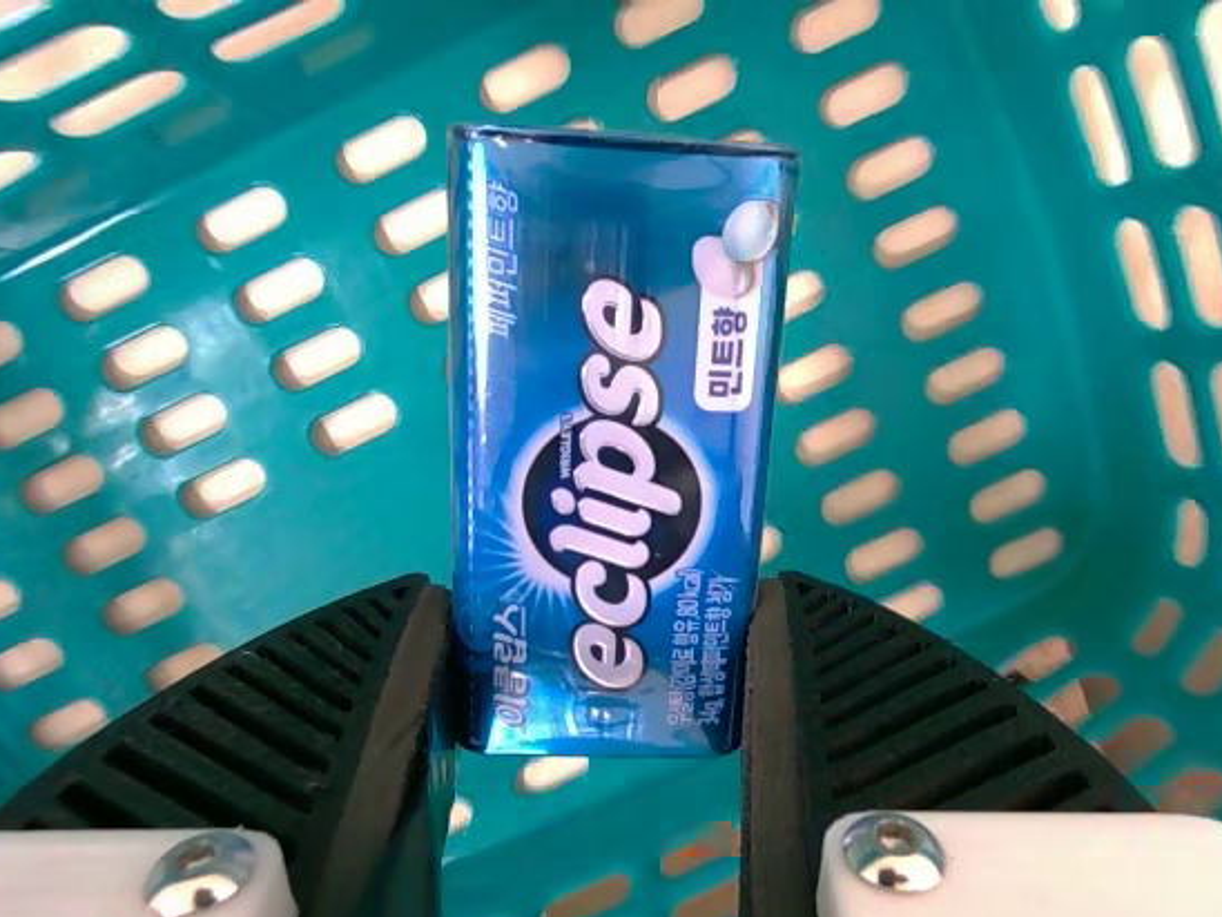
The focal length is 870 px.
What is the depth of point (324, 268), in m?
0.213
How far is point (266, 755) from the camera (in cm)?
8.4
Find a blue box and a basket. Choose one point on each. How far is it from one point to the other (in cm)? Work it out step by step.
Blue box: pixel (612, 378), depth ≈ 10.1 cm
Basket: pixel (1073, 429), depth ≈ 23.5 cm
Offset in the image plane ≈ 11.8 cm
Depth offset = 23.5 - 10.1 = 13.4 cm
Total distance = √(offset in the image plane² + depth offset²) = √(11.8² + 13.4²) = 17.9 cm
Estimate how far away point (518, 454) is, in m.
0.103
